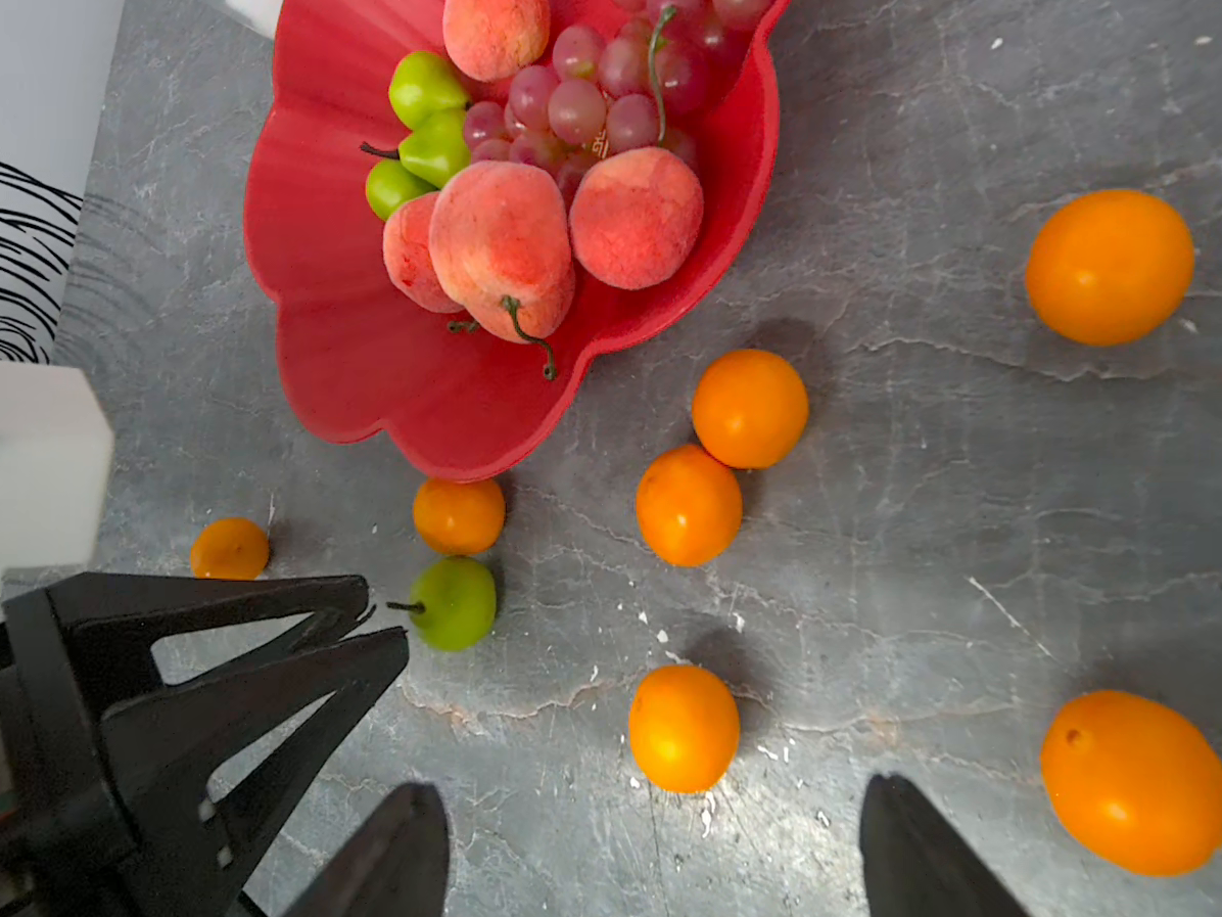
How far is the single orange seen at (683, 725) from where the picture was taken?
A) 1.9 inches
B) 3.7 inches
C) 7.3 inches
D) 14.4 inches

C

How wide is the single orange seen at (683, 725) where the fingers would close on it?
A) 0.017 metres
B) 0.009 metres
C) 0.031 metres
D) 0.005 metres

C

